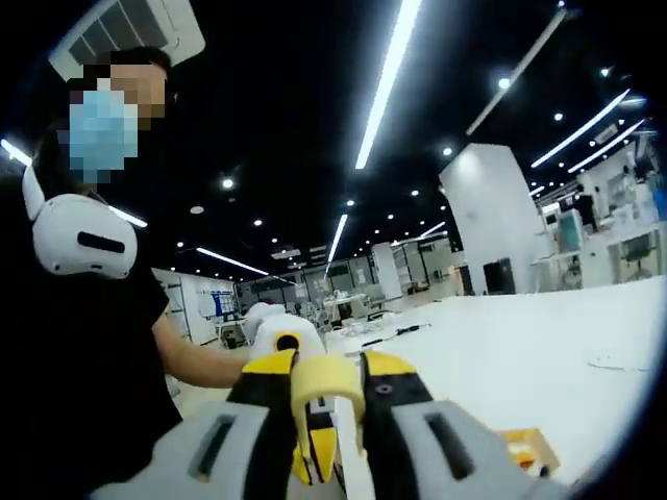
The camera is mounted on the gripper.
range to the point at column 206, row 375:
0.31 metres.
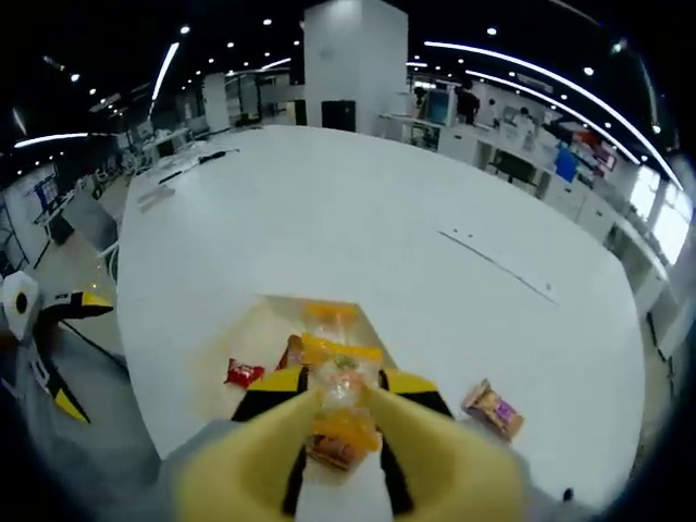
range to the point at column 231, row 312:
0.28 metres.
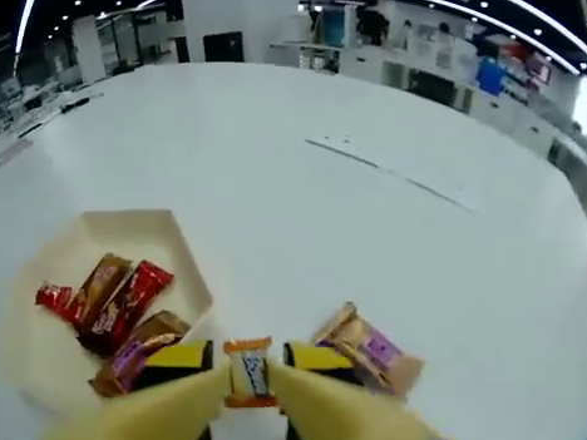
range to the point at column 301, row 267:
0.23 metres.
